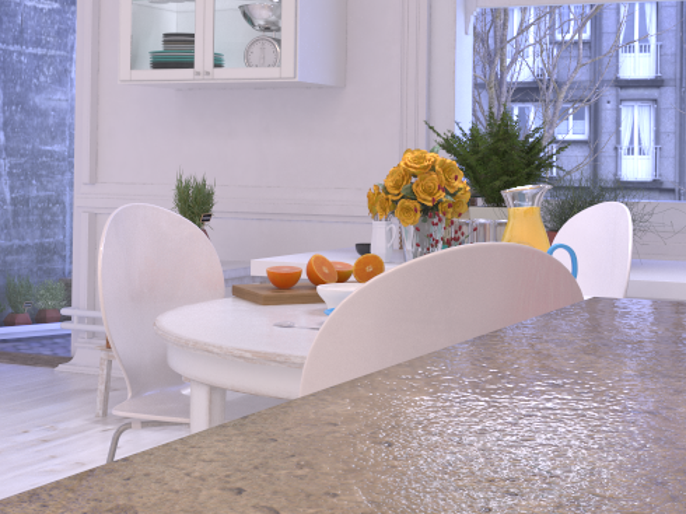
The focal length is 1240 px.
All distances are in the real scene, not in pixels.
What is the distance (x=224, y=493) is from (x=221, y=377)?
5.86ft

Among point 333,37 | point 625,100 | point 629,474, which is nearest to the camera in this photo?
point 629,474

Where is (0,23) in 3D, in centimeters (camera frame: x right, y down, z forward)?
(-171, -118, 629)

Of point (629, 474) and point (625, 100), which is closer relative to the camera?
point (629, 474)

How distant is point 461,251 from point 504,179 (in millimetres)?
2525

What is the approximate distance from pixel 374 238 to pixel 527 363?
335cm

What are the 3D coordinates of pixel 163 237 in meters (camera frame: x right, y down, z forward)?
(-0.40, -0.05, 2.79)

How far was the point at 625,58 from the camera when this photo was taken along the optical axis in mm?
7764

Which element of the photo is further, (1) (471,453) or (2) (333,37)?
(2) (333,37)

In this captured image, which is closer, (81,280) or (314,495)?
(314,495)

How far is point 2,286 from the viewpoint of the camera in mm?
6409

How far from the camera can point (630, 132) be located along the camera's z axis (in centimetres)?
778

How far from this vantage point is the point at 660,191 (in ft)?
25.3

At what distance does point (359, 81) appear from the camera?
493cm

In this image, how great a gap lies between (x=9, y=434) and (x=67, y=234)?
238 cm

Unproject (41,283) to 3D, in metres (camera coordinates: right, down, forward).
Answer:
(-1.54, 0.13, 6.53)

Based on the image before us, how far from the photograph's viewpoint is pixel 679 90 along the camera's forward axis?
25.0ft

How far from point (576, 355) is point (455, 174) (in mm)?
2078

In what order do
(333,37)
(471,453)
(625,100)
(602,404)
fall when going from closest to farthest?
1. (471,453)
2. (602,404)
3. (333,37)
4. (625,100)

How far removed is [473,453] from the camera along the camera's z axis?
43cm

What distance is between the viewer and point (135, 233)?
8.91 ft

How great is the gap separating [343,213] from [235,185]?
1.74ft

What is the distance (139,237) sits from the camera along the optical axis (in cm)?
273
